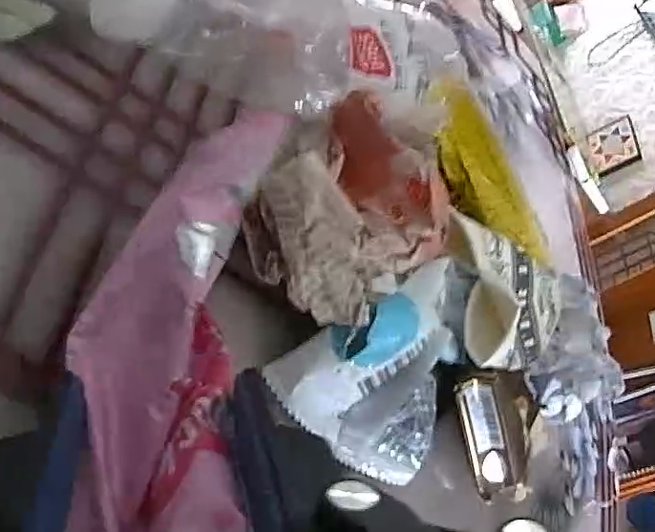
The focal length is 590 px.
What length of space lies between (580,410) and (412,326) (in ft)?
0.58

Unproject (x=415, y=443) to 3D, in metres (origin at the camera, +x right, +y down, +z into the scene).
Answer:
(0.034, 0.063, 0.204)

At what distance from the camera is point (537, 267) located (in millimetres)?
262

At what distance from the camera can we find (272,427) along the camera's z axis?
99mm

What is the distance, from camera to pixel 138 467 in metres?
0.10

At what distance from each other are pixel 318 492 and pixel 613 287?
2.73m

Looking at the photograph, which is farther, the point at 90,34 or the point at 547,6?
the point at 547,6

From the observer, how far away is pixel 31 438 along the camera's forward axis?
0.273 feet

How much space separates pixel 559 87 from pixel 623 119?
429 mm

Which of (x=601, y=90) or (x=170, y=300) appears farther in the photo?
(x=601, y=90)

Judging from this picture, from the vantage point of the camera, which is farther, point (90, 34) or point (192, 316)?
point (90, 34)

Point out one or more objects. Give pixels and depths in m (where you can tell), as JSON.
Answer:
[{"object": "pink wrapper", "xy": [157, 432], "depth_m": 0.104}, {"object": "clear plastic bottle", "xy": [242, 23]}]

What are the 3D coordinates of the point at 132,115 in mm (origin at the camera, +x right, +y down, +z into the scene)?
(-64, -51, 184)

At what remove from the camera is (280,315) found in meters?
0.20

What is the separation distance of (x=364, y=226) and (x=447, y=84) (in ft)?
0.48

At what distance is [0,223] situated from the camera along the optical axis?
0.14m

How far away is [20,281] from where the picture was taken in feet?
0.44

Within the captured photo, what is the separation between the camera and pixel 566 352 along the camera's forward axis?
0.27 m
